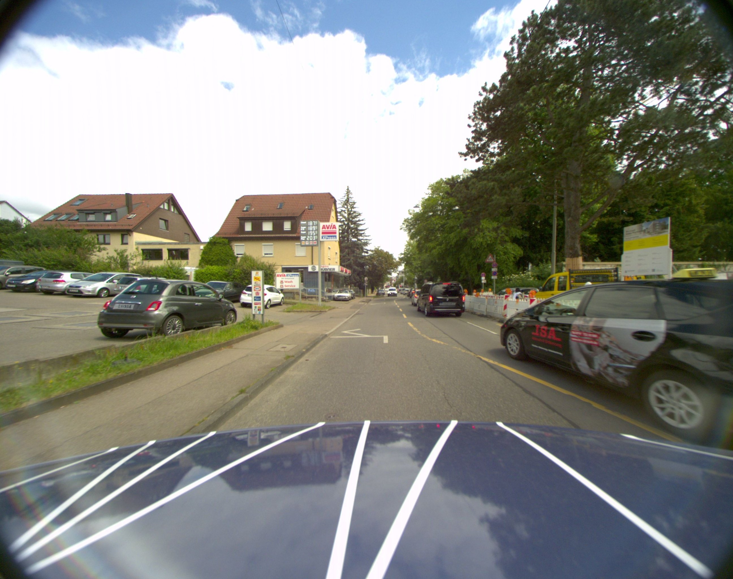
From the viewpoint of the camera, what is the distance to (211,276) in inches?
767

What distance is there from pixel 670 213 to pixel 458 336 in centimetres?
3340

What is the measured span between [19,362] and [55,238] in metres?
27.3

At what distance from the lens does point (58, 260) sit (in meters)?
19.9

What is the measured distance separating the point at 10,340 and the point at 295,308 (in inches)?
447

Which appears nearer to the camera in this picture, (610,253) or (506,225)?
(506,225)

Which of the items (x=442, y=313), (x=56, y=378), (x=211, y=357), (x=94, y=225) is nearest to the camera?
(x=56, y=378)

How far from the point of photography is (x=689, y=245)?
89.0 feet

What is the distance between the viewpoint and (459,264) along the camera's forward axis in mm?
31445

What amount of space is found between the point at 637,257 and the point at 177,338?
758 inches

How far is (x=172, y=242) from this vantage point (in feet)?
117

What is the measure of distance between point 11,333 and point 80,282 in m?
11.9

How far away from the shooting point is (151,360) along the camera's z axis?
5.07 meters

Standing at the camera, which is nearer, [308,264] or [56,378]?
[56,378]

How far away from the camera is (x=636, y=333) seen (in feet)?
9.72

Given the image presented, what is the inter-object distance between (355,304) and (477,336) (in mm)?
18968

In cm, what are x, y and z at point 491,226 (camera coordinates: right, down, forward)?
(1197, -640, 2488)

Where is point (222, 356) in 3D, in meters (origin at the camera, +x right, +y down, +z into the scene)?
(-3.50, 1.53, 6.17)

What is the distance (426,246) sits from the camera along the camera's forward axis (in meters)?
32.9

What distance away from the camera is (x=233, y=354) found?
6296 mm

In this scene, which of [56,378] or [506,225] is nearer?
[56,378]

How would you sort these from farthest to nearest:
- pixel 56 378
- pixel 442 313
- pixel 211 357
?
pixel 442 313, pixel 211 357, pixel 56 378

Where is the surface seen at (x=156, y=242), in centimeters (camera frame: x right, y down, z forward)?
(-2478, -579, 3017)
